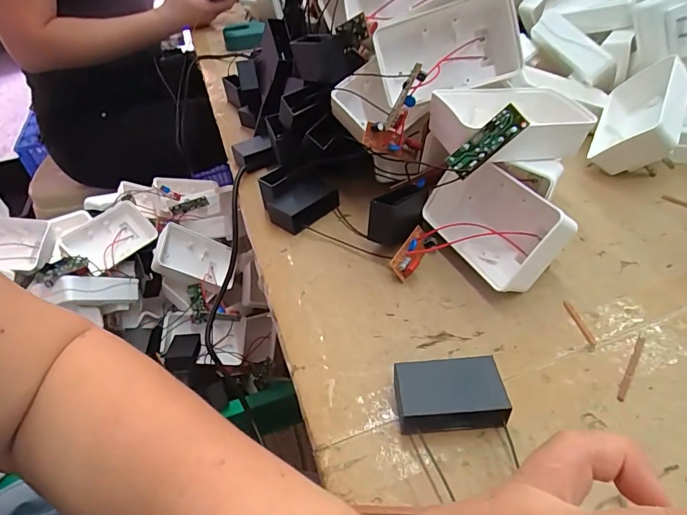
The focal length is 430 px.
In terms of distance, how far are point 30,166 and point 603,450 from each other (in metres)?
1.80

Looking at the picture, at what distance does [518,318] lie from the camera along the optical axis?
25.0 centimetres

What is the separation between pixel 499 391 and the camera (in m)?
0.20

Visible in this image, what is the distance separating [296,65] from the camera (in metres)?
0.35

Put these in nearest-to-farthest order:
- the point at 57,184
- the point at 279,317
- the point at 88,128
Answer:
1. the point at 279,317
2. the point at 88,128
3. the point at 57,184

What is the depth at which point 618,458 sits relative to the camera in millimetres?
130

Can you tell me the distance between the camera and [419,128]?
31.1 centimetres

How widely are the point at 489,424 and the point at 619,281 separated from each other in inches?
5.26

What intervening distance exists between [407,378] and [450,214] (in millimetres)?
143

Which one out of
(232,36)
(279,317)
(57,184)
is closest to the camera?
(279,317)

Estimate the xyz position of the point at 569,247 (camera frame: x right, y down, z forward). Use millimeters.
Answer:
(152, -7, 292)

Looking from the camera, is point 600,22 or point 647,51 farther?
point 600,22

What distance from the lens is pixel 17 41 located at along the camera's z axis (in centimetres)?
70.1

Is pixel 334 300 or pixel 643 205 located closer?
pixel 334 300

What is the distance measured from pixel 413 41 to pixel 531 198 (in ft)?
0.48

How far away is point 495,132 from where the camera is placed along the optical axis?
0.780 ft

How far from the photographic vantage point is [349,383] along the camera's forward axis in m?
0.23

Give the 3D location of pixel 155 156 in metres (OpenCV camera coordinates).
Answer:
(-0.397, -0.213, 0.918)

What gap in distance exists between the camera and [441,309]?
25.8cm

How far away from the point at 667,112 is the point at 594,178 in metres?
0.06

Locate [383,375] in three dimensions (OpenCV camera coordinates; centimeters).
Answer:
(2.1, 6.2, 22.8)

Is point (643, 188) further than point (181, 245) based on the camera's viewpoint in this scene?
No

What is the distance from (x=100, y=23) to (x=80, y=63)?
0.09 m
